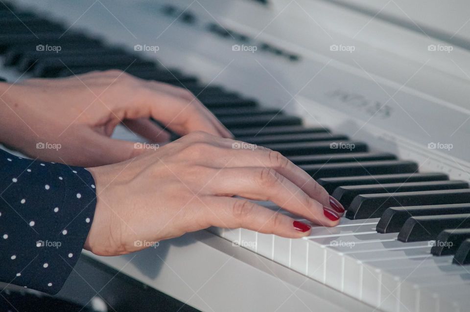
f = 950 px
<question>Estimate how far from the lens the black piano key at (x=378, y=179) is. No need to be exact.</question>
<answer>62 cm.</answer>
